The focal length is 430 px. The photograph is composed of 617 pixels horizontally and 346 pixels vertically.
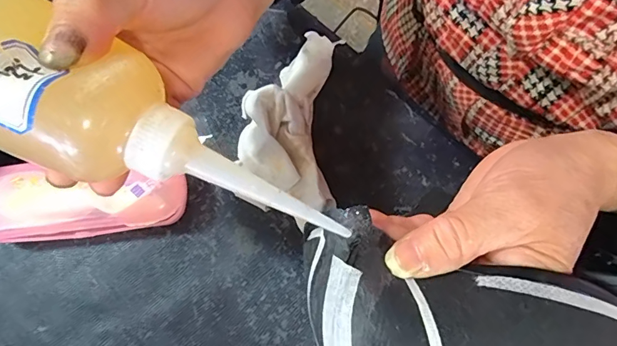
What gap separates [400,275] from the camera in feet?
0.566

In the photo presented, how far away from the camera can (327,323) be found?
0.164 m

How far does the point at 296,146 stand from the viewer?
31.0cm

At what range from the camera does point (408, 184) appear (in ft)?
1.087

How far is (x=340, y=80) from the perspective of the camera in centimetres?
35.1

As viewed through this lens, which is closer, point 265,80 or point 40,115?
point 40,115

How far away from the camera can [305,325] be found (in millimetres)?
310

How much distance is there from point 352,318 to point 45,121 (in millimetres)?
129

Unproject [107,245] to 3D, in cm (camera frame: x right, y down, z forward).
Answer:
(-15.1, 5.5, 32.6)

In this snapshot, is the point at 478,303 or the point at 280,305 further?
the point at 280,305

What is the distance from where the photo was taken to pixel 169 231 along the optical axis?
0.327m

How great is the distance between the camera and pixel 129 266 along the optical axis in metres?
0.324

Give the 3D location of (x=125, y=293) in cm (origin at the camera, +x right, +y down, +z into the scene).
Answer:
(-13.5, 8.9, 31.9)

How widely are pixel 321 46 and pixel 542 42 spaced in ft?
0.483

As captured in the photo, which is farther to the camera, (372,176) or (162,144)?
(372,176)

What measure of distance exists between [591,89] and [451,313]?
17.7 centimetres

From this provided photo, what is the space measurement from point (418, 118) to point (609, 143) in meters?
0.161

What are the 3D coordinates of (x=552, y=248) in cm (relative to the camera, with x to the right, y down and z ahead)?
(9.3, 2.9, 16.6)

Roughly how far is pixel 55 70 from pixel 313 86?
19.9 centimetres

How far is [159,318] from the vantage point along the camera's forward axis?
1.031ft

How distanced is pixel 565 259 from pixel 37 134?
7.84 inches
